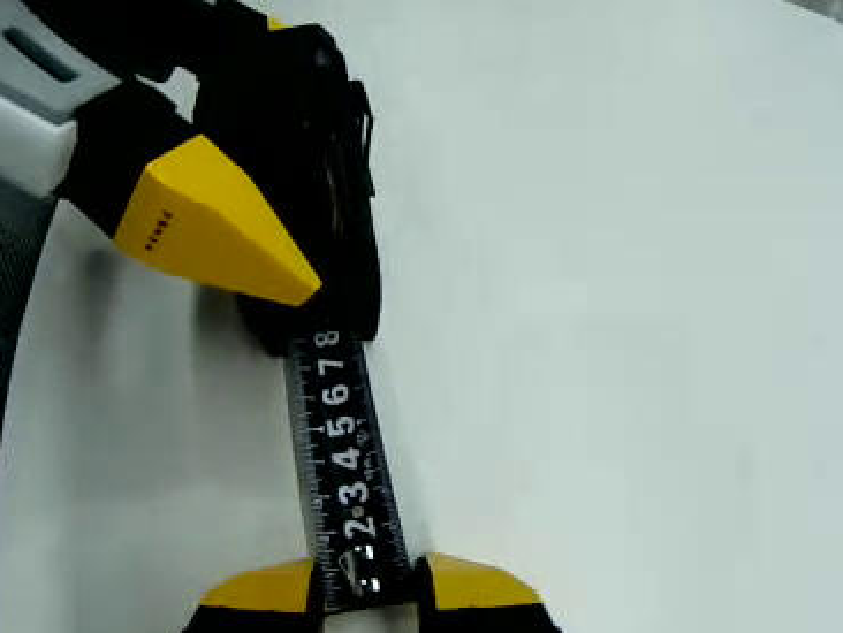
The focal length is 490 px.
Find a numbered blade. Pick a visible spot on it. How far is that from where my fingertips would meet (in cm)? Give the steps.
Where the fingertips would meet: at (389, 552), depth: about 12.5 cm
Numbered blade: at (337, 443), depth: about 13.4 cm
Ahead = object depth - fingertip depth = 13.4 - 12.5 = 0.9 cm
Right of the fingertips: about -1.4 cm
Down from the fingertips: about -3.0 cm
Distance = sqrt(ahead^2 + right^2 + down^2) = sqrt(0.9^2 + (-1.4)^2 + (-3.0)^2) = 3.4 cm
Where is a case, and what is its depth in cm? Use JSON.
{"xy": [314, 150], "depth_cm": 11.6}
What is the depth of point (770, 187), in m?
0.191
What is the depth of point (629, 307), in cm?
16.2
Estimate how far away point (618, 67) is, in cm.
25.0
